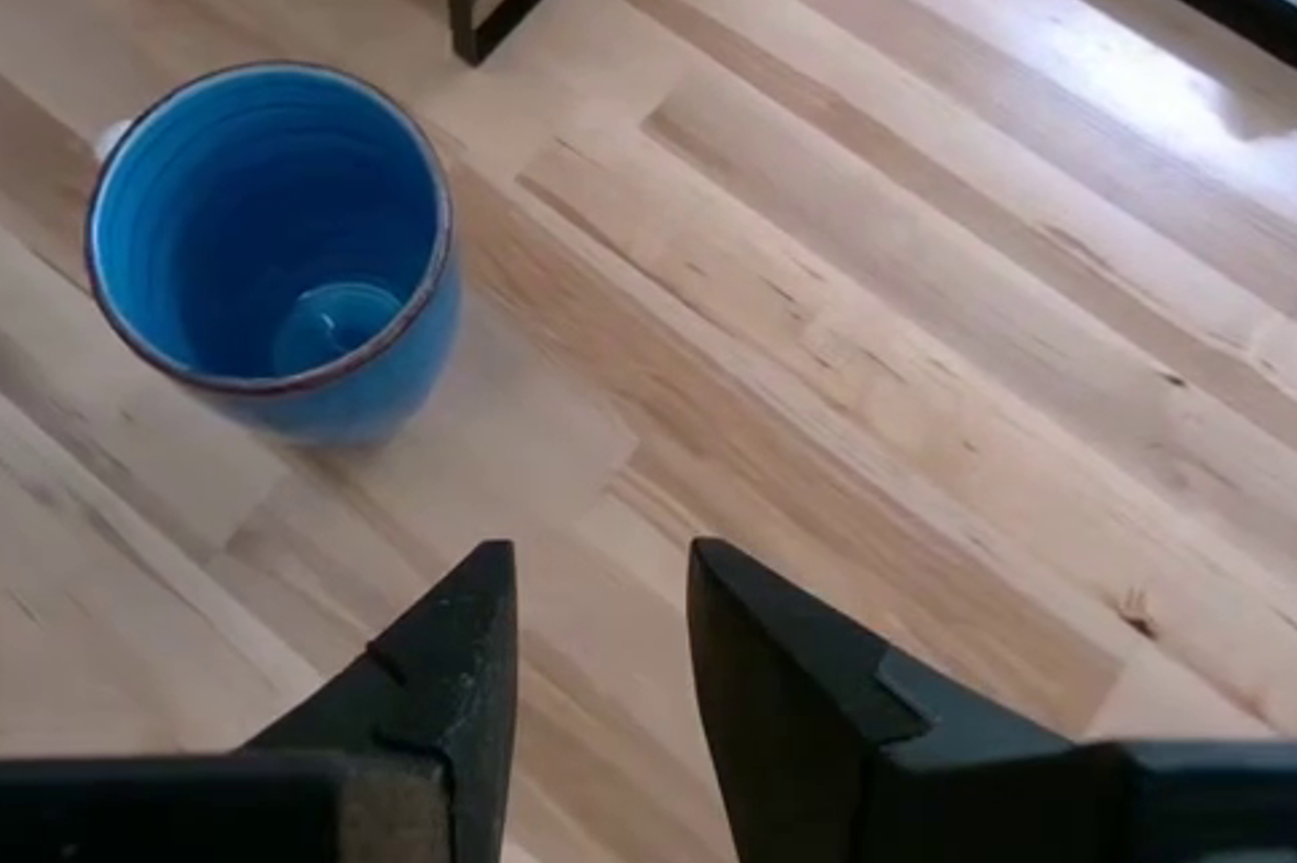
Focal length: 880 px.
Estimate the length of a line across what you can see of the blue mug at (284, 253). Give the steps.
Physical size ≈ 8.5 cm
Opposite edges: (87, 253), (451, 253)
Size in the image = 451 - 87 = 364 px
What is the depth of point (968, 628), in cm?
28.6
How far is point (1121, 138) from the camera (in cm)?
33.3
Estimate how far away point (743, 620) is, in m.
0.09
